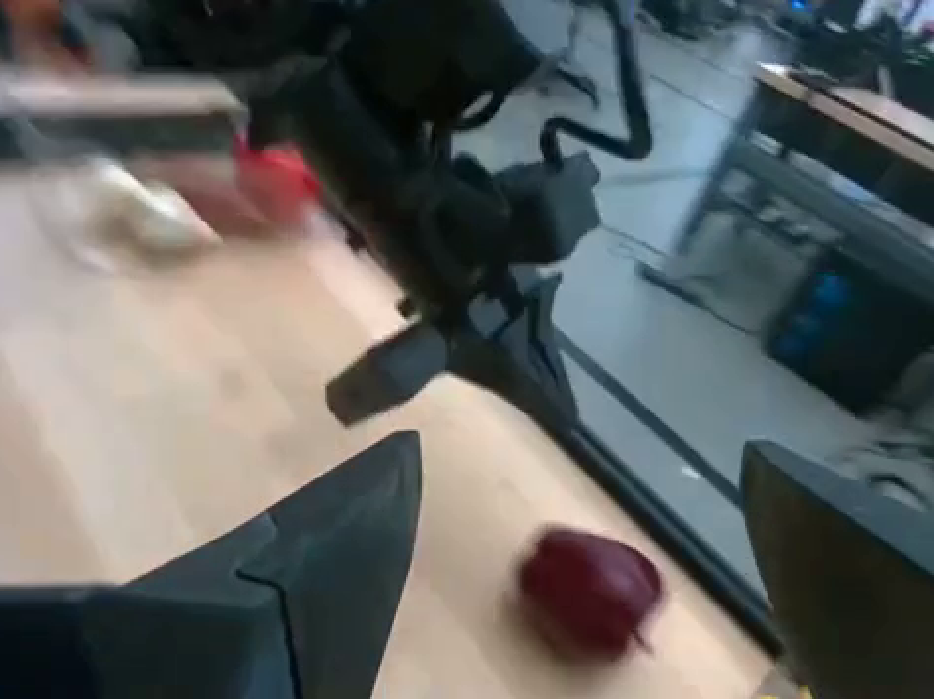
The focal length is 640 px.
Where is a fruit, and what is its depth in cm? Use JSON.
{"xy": [588, 587], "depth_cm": 35.5}
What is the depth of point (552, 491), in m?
0.471
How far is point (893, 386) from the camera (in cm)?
221.4
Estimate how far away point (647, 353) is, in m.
2.195
